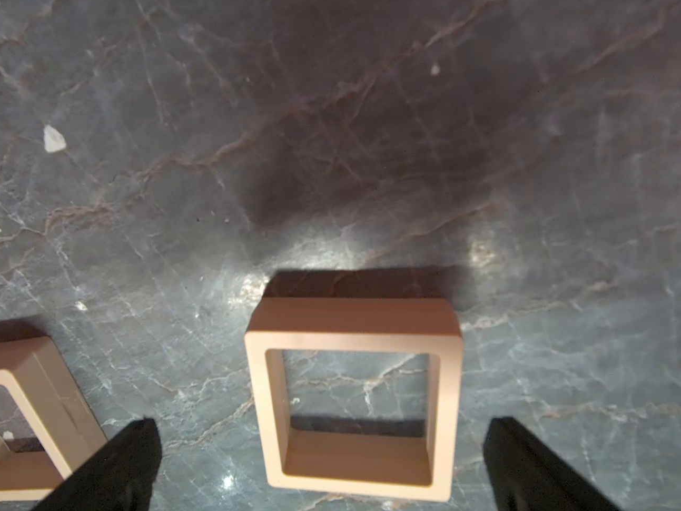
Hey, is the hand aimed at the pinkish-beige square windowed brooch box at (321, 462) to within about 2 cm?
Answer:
No.
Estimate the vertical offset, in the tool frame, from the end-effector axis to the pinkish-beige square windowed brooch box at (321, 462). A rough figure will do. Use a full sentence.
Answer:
The gripper's vertical error to the pinkish-beige square windowed brooch box at (321, 462), expressed in its own frame, is 2 in down.
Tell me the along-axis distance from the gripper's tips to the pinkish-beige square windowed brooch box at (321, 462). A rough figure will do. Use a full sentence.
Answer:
Depth-wise, along the approach, the pinkish-beige square windowed brooch box at (321, 462) lies in front of the fingers by 1 in.
